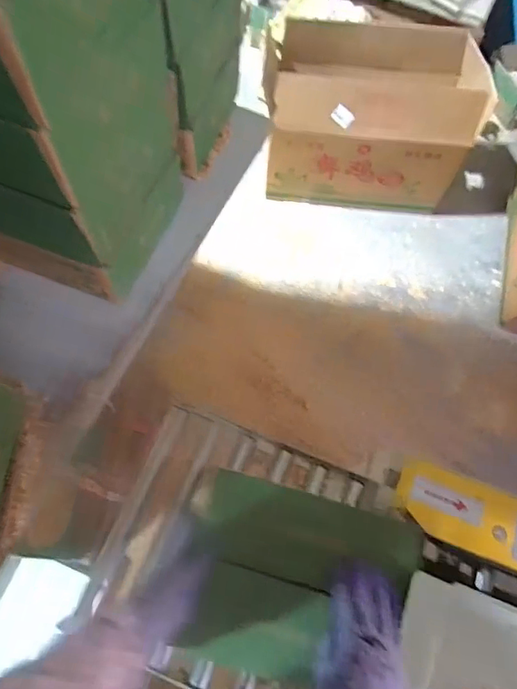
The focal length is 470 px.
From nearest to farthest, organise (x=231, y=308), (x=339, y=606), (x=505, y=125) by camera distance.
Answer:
(x=339, y=606), (x=231, y=308), (x=505, y=125)

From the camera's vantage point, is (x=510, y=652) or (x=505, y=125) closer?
(x=510, y=652)

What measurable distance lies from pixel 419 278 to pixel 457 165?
14.26 inches

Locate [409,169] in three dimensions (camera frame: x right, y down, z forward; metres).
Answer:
(0.477, -0.553, 1.491)

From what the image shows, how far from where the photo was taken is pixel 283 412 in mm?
1345

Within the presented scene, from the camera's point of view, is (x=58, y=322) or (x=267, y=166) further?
(x=267, y=166)

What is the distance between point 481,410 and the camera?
1345 mm

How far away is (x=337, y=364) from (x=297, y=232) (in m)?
0.55

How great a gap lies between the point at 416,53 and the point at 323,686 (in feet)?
5.64

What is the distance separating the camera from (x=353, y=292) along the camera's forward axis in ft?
4.97

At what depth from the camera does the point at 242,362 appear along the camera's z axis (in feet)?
4.44

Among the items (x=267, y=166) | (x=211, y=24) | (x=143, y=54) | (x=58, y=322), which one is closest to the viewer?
(x=143, y=54)

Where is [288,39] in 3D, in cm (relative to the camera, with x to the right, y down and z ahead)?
(9.6, -98.6, 152.4)

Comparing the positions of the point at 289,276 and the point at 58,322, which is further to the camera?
the point at 289,276

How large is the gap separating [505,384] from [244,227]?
0.98 meters

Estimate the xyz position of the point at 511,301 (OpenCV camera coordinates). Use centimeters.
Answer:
(76.3, -12.9, 142.1)

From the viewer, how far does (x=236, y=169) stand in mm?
707

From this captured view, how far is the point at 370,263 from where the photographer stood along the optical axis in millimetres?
1604

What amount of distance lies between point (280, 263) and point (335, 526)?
4.131 ft

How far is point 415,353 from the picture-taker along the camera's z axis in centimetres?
140.6

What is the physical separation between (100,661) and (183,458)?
0.985 ft

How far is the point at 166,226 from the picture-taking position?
62.8 centimetres

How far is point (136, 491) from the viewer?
64.6cm
